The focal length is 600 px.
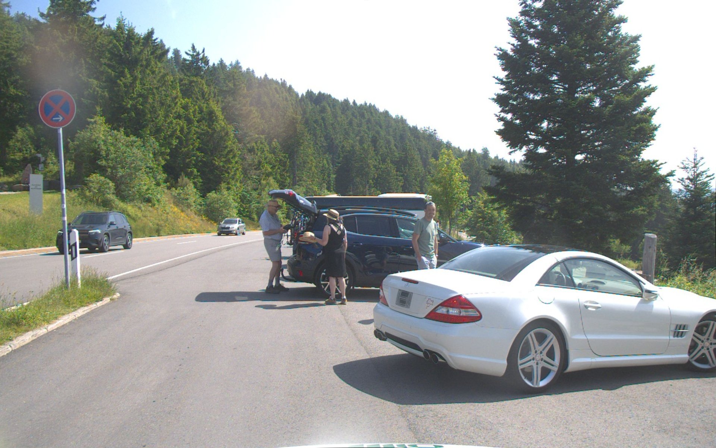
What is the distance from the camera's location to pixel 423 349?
18.5 ft

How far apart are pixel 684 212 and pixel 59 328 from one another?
28726mm

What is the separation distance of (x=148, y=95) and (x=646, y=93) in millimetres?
51321

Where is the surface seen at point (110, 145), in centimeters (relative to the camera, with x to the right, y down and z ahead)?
(-2080, -588, 4946)

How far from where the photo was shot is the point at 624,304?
6088 millimetres

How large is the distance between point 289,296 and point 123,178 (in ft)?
139

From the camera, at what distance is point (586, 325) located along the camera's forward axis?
5.84m

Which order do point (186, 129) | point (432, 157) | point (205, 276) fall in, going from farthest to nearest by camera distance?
point (186, 129) → point (432, 157) → point (205, 276)

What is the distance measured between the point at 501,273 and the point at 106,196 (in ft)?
146

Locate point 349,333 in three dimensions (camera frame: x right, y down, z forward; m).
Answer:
(-0.19, 1.44, 8.06)

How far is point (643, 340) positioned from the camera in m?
6.15

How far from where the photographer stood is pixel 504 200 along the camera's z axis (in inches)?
815

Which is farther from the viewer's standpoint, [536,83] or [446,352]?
[536,83]

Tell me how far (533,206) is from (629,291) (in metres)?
14.6

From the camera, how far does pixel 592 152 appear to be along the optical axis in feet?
61.3

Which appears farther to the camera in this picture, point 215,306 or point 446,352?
point 215,306

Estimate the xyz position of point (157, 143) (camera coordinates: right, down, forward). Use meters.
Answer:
(-20.28, -7.16, 59.29)

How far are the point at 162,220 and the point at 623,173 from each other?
1710 inches

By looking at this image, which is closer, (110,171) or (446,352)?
(446,352)

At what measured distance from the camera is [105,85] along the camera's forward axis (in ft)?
187

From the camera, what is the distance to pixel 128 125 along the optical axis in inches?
2262

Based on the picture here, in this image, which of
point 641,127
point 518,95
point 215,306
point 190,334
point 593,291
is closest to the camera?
point 593,291

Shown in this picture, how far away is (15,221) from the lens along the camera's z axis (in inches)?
1170
